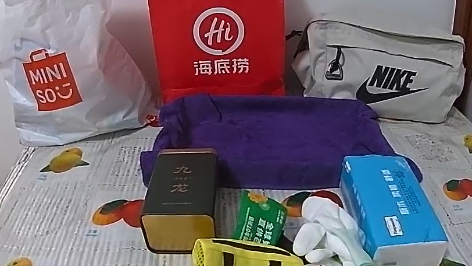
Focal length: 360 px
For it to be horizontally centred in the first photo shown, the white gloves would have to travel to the left.
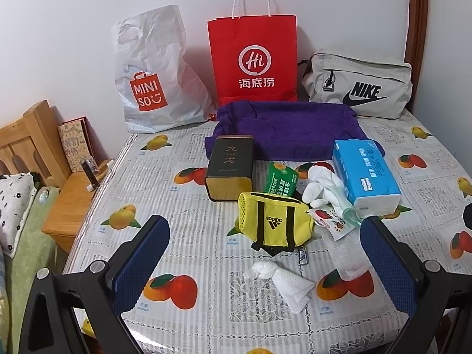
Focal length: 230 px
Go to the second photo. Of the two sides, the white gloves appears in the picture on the right.
